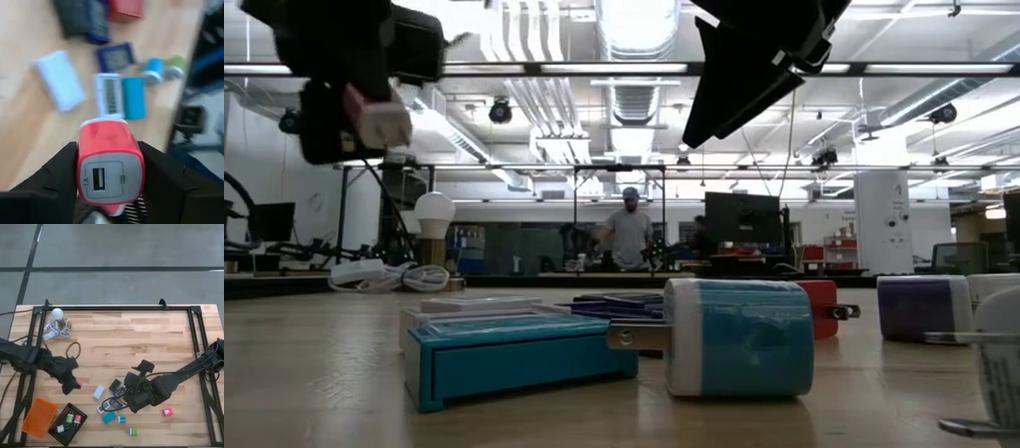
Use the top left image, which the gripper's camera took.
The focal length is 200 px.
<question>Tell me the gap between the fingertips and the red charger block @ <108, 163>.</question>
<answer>Approx. 1 inch</answer>
